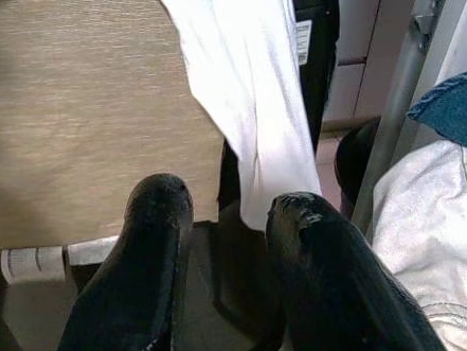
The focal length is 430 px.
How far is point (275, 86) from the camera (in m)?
0.414
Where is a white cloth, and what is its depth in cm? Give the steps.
Position in the image: (235, 25)
Edge pixels: (191, 92), (296, 48)
Size in pixels = √((296 - 191)² + (92 - 48)²) = 114 px
Real size ≈ 11.0 cm
Depth = focal length × real size / size in pixels = 430 × 11.0 / 114 = 41.5 cm
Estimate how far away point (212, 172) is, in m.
0.485
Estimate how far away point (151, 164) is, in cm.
46.5
